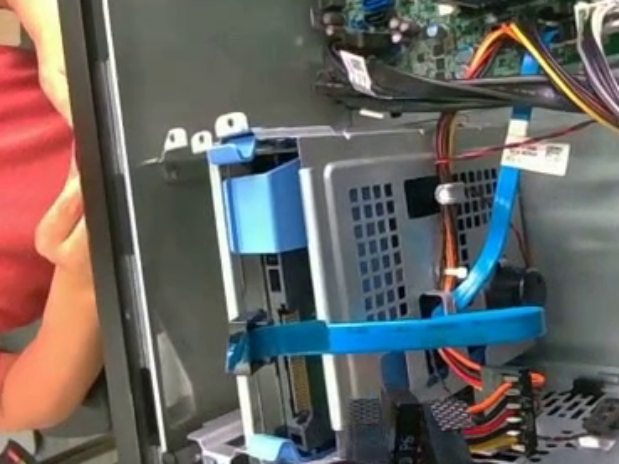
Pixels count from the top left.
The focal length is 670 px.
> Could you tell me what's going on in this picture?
This is a view into an open computer case, with a metal drive cage, a circuit board and bundles of coloured wires inside. A flat blue cable loops across the cage. A person in a red top is beside the case, with their bare arms visible.
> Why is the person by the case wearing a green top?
It isn't green; the top is red.
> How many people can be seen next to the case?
There is one person beside the case.
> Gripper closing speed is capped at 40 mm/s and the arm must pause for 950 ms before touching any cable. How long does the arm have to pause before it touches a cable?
It has to pause for 950 ms.
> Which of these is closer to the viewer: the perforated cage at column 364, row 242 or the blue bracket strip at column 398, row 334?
Closer: the blue bracket strip
